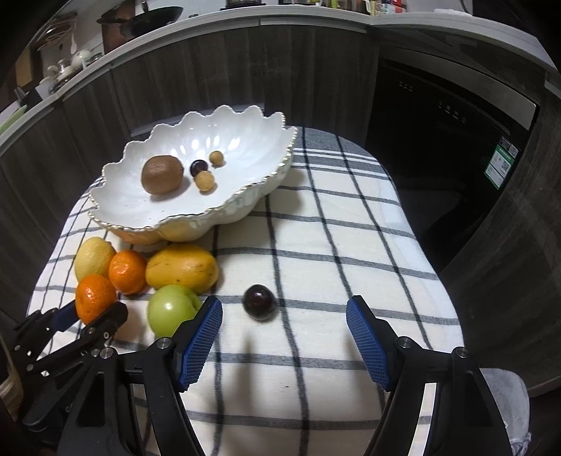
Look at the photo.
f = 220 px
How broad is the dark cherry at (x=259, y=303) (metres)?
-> 0.027 m
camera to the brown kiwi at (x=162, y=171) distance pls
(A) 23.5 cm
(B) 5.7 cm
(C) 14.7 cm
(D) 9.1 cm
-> A
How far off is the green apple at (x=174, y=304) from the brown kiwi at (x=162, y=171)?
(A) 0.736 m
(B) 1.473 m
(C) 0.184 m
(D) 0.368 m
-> C
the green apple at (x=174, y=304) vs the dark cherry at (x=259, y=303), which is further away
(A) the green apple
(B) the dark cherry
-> B
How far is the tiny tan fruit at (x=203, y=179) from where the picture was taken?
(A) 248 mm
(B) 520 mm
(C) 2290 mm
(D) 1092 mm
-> A
